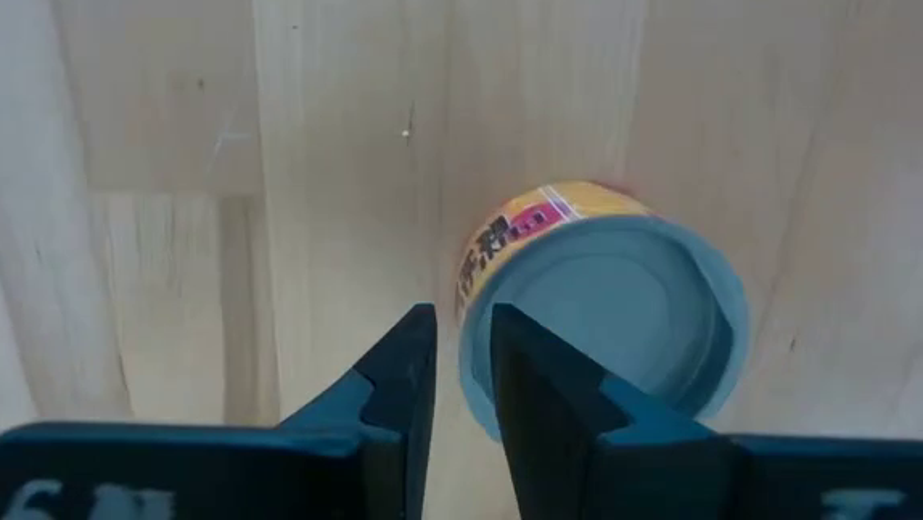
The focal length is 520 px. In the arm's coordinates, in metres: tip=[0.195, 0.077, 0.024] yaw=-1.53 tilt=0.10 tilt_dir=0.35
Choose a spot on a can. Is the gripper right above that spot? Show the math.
Can: pixel (624, 284)
Going straight down, the gripper lands at: (455, 281)
Offset right in the image ≈ 0.045 m
Offset up in the image ≈ -0.001 m
Image right, in the arm's axes = (cos(yaw), sin(yaw)) = (cos(-1.53), sin(-1.53)) = (0.041, -0.999)
Image up, in the arm's axes = (-sin(yaw), cos(yaw)) = (0.999, 0.041)
Move = offset right * image right + offset up * image up = 0.045 * (0.041, -0.999) + (-0.001) * (0.999, 0.041) = (0.001, -0.045) m
Target = tip + move = (0.195, 0.077) + (0.001, -0.045) = (0.196, 0.032) m
Distance to move = sqrt(0.001^2 + (-0.045)^2) = 0.045 m
Lined up (within 0.02 m)? 0.045 >= 0.02, so no
